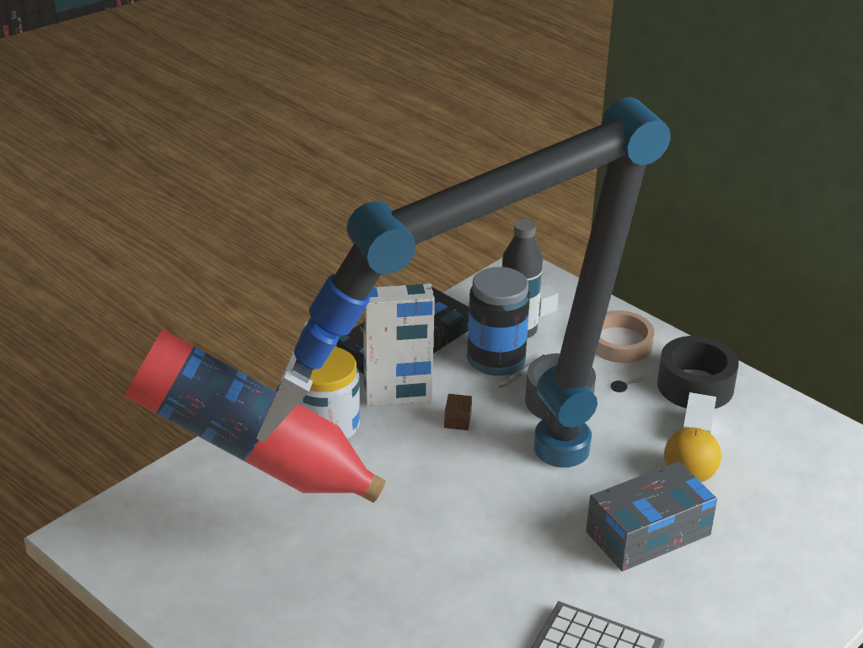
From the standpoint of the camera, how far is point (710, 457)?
1.89 meters

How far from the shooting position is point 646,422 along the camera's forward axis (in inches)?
79.88

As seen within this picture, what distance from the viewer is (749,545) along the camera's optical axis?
1843 millimetres

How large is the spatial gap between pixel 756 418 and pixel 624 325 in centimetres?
25.7

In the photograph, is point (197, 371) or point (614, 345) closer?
point (197, 371)

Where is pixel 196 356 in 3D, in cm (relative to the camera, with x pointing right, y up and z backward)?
(-26.6, -3.7, -170.7)

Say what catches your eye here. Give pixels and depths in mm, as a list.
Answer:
- block (458, 412): 1990 mm

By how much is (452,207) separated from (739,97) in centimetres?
74.1

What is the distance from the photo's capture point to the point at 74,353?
10.983ft

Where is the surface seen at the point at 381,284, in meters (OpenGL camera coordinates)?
(-0.119, 0.093, -3.588)

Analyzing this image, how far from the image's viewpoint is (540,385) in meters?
1.93

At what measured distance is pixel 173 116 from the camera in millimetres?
4236

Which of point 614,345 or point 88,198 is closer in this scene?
point 614,345

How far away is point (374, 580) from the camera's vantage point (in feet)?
5.85

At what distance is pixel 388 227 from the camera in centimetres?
159.1

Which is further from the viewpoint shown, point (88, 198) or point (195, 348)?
point (88, 198)

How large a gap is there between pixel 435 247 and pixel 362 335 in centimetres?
162.5

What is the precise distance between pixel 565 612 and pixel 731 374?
0.48 metres
